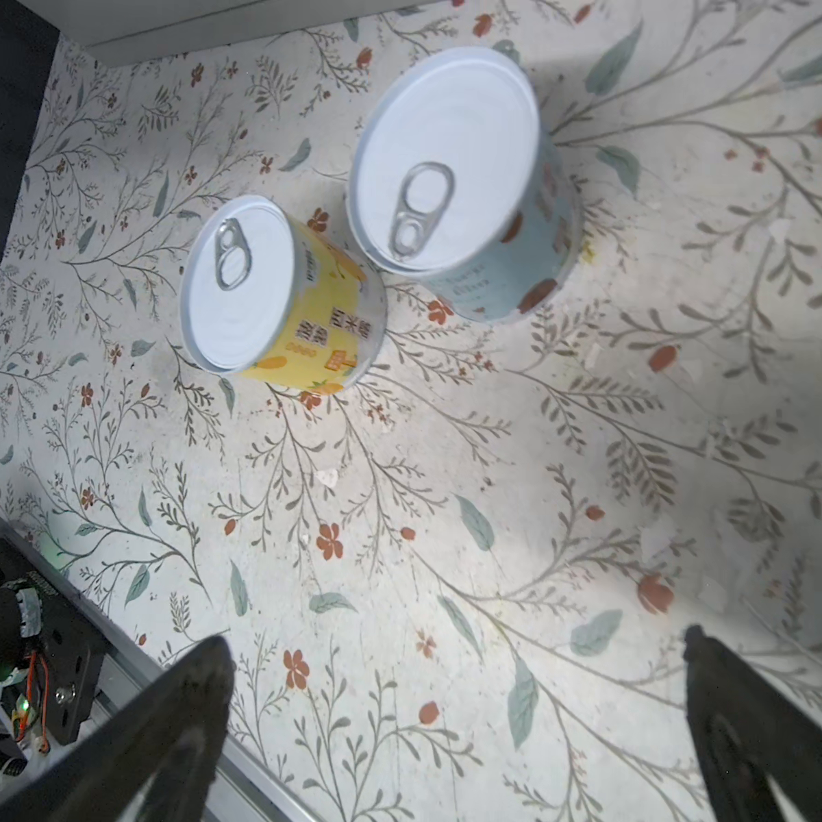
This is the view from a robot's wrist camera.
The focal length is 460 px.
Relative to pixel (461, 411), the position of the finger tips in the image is lower.
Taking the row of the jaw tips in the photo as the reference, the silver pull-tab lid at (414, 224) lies above it.
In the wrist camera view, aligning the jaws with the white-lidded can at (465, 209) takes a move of 0 centimeters right and 7 centimeters up.
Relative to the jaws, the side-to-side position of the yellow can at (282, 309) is 7 centimeters left.
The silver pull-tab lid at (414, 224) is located 13 centimeters from the end effector's fingertips.
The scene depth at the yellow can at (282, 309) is 18 centimeters.
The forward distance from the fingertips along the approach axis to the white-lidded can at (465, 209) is 10 centimeters.
